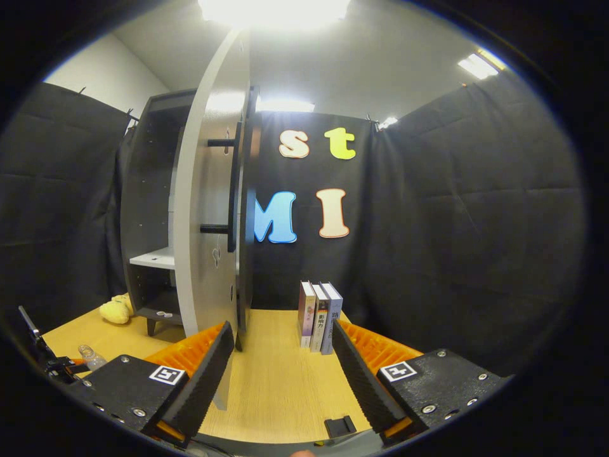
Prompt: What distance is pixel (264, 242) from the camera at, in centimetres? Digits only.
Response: 96.1

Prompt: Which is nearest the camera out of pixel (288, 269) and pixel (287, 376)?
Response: pixel (287, 376)

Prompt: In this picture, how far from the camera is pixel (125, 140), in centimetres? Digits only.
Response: 42.4

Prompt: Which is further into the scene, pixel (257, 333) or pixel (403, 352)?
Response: pixel (257, 333)

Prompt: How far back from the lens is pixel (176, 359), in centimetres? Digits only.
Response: 7.2

